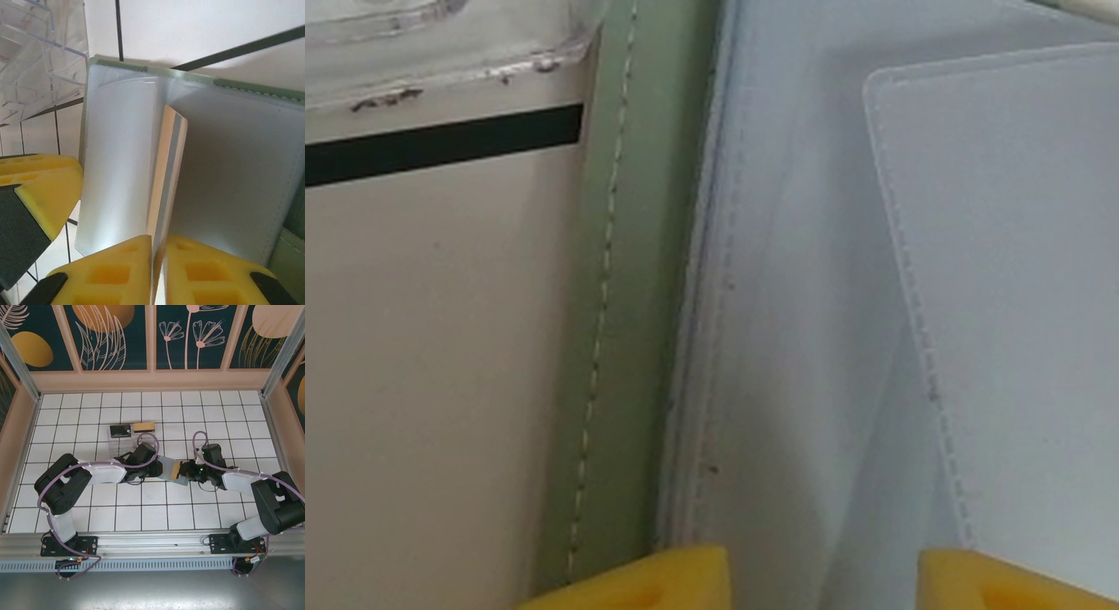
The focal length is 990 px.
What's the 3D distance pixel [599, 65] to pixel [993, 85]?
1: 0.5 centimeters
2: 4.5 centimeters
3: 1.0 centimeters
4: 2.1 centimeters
2

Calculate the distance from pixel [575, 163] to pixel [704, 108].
1.5 centimeters.

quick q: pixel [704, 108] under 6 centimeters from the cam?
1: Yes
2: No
2

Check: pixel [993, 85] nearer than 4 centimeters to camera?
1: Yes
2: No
2

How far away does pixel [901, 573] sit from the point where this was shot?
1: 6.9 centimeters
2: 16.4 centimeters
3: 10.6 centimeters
3

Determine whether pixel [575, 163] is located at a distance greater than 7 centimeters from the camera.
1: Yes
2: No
1

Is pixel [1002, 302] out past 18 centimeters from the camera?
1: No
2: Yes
1

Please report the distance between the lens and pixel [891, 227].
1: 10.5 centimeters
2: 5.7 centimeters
1

